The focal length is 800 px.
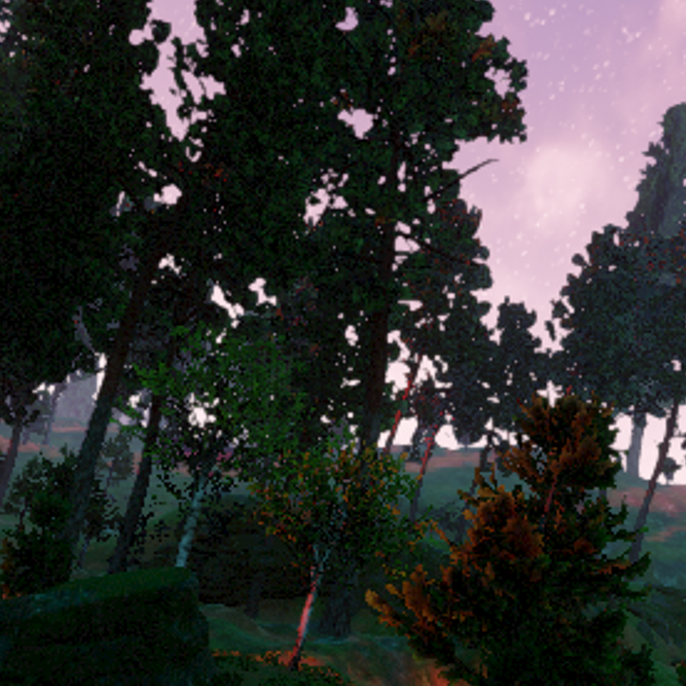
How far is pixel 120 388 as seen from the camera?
76314 millimetres

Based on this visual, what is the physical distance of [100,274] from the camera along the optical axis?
46.3m

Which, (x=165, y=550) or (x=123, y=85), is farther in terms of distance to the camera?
(x=165, y=550)

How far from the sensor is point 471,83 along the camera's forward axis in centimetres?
4806

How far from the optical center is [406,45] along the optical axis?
151ft

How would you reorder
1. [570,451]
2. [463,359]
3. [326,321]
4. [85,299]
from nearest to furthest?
[570,451]
[85,299]
[326,321]
[463,359]

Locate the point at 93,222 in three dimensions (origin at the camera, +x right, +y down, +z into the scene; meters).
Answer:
(-13.44, -6.31, 44.90)

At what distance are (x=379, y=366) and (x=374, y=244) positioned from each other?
12.1 metres

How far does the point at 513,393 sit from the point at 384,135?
1065 inches

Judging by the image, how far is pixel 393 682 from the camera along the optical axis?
1612 inches

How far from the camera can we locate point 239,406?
44.4 m

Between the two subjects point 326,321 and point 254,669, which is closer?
point 254,669

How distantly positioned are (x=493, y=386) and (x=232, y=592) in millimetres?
30786

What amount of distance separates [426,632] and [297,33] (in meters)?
33.7

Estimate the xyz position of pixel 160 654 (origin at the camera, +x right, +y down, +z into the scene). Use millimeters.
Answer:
(-6025, 10388, 25725)

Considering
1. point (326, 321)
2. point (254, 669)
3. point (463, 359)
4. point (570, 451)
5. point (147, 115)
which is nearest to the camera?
point (570, 451)

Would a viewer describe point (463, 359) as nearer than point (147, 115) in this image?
No

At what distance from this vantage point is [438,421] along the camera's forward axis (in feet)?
251

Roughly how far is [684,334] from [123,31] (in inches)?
2145

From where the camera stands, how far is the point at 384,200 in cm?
4690

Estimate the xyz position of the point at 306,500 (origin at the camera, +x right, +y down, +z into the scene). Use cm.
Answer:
(-165, 754, 3703)

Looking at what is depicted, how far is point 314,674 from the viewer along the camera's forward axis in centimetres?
3242

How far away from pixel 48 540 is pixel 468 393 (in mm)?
51133
